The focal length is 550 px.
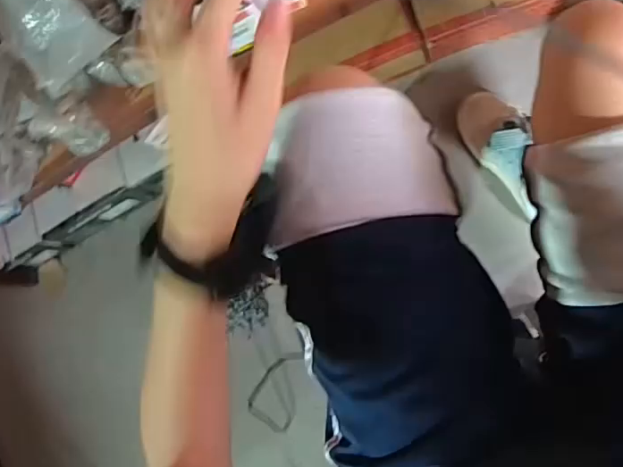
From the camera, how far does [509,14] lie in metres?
0.75

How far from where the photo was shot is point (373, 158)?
35.6 centimetres

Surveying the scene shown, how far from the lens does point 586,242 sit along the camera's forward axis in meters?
0.35

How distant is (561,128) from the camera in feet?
1.13

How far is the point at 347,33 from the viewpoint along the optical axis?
2.538 feet

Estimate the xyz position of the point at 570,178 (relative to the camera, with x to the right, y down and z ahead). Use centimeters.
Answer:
(17.4, -3.5, 34.0)

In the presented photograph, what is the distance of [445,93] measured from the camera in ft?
2.88

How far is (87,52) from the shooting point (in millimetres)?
546

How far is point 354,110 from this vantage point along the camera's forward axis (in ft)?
1.16

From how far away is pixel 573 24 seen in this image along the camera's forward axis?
0.32 meters

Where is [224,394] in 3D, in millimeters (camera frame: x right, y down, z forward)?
(-62, 104, 347)
